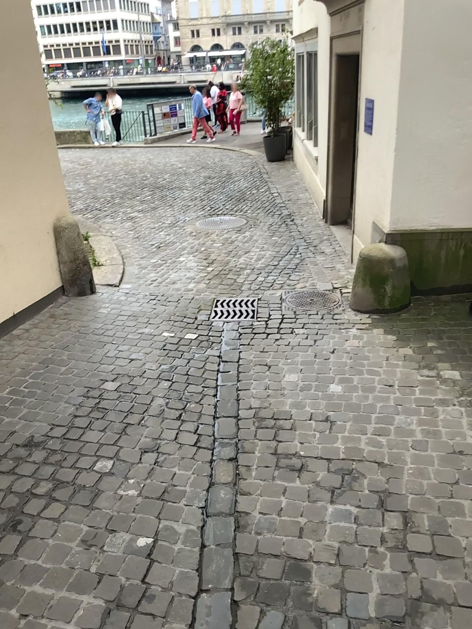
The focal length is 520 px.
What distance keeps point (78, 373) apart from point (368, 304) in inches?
87.0

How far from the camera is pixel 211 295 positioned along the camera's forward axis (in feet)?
15.3

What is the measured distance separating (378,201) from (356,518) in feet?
10.1

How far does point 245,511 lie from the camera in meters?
2.18

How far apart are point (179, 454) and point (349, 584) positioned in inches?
40.7

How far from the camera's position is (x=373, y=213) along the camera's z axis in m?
4.59

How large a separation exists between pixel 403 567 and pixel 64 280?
3.59m

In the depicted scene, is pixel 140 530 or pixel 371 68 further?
pixel 371 68

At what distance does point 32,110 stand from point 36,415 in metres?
2.37

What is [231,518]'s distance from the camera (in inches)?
84.5

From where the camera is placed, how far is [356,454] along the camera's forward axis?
96.3 inches

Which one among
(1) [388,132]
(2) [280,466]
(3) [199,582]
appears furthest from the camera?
(1) [388,132]

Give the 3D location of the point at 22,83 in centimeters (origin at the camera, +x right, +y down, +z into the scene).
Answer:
(-155, -164, 382)

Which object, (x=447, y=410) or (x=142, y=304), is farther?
(x=142, y=304)

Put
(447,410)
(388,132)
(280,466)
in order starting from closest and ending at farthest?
1. (280,466)
2. (447,410)
3. (388,132)

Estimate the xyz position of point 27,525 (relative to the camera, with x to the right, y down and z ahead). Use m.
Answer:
(-0.84, 0.88, 2.12)

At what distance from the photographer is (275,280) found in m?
4.98

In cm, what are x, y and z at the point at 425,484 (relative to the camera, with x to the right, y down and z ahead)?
(81, 75, 222)

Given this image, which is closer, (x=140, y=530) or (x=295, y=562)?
(x=295, y=562)

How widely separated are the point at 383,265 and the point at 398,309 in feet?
1.18

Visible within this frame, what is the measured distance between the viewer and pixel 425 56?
3.55 m

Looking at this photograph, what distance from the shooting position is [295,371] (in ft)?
10.8

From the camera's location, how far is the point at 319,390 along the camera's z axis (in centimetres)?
303
